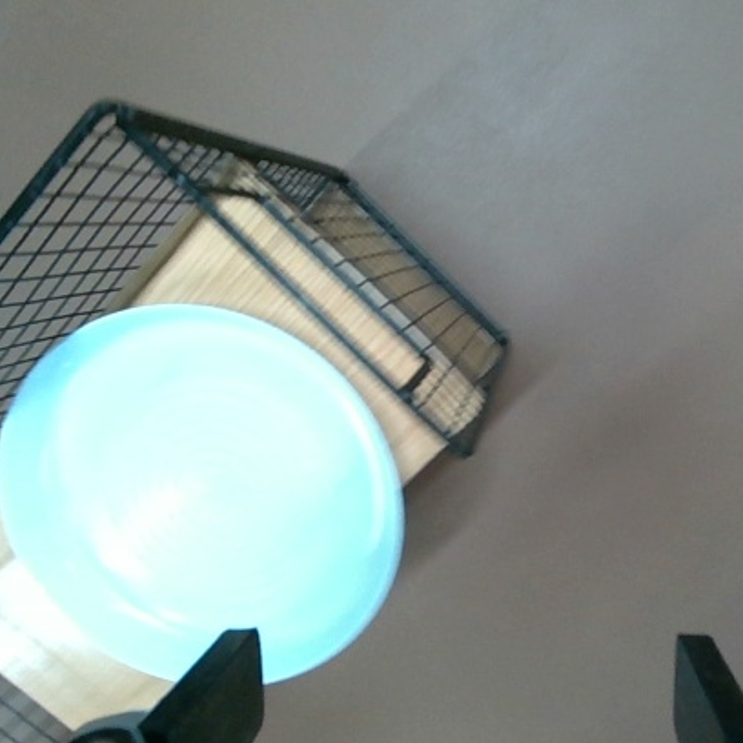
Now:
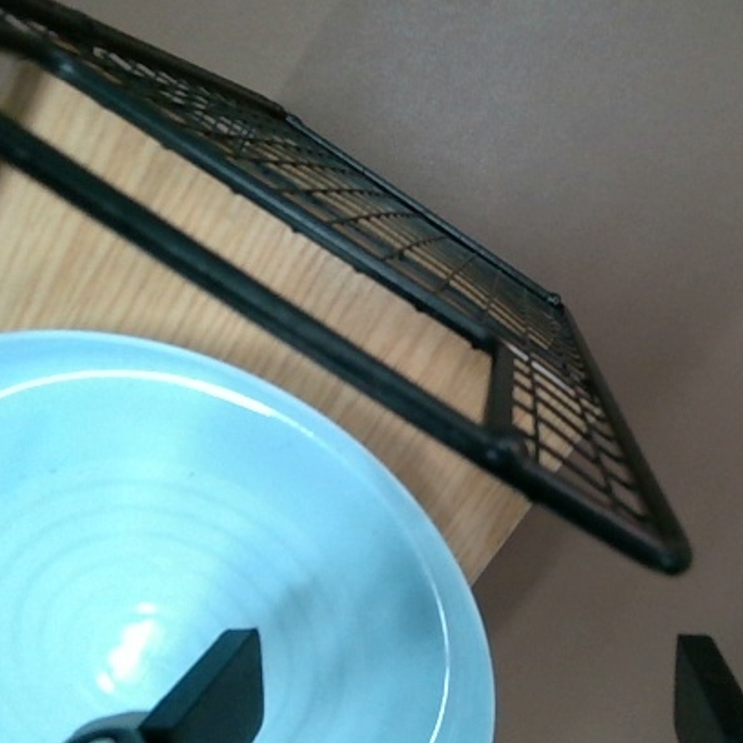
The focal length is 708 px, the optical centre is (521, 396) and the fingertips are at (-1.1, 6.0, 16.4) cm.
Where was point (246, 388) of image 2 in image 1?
[303, 354]
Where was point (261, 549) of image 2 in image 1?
[289, 441]
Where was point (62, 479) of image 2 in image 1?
[193, 383]
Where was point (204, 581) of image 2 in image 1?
[253, 451]
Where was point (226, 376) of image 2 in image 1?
[294, 346]
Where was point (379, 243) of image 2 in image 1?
[391, 291]
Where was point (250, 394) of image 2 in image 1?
[304, 358]
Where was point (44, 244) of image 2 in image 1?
[213, 260]
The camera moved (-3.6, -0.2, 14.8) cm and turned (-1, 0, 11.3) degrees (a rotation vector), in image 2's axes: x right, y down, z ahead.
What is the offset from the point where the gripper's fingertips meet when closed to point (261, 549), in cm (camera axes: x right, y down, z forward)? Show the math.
In image 1: (289, 441)
Lens distortion: small
Without the rotation = (289, 441) rotated by (1, 0, -11.3) degrees = (301, 473)
Parallax in y = 473 - 549 = -76 px
Pixels from centre = 473 - 396 = 77 px
Depth = (focal length * move down - pixels from centre * move ahead) / parallax = (708 * (-0.2) - 77 * 14.8) / (-76) = (-141.6 - 1139.6) / (-76) = -1281.2 / (-76) = 16.9 cm
Right of the camera = (x - centre x) * depth / focal length = (261 - 521) * 16.9 / 708 = -6.2 cm
Down from the camera = (y - centre y) * depth / focal length = (549 - 396) * 16.9 / 708 = 3.7 cm
From the fingertips = (right, down, depth) - fingertips = (-6.2, 3.7, 16.9) - (-1.1, 6.0, 16.4) = (-5.1, -2.3, 0.5) cm
If I closed now, would that point be between the fingertips? no
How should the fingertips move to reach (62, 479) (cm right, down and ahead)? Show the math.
In image 1: (193, 383)
Lens distortion: small
Without the rotation = (193, 383) rotated by (1, 0, -11.3) degrees = (196, 435)
Parallax in x = 196 - 62 = 134 px
Pixels from centre = 196 - 521 = -325 px
Depth = (focal length * move right - pixels from centre * move ahead) / parallax = (708 * (-3.6) - (-325) * 14.8) / 134 = (-2548.8 - (-4810)) / 134 = 2261.2 / 134 = 16.9 cm
Right of the camera = (x - centre x) * depth / focal length = (62 - 521) * 16.9 / 708 = -11.0 cm
Down from the camera = (y - centre y) * depth / focal length = (479 - 396) * 16.9 / 708 = 2.0 cm
From the fingertips = (right, down, depth) - fingertips = (-11.0, 2.0, 16.9) - (-1.1, 6.0, 16.4) = (-9.9, -4.0, 0.5) cm
If I closed now, would that point be between the fingertips? no
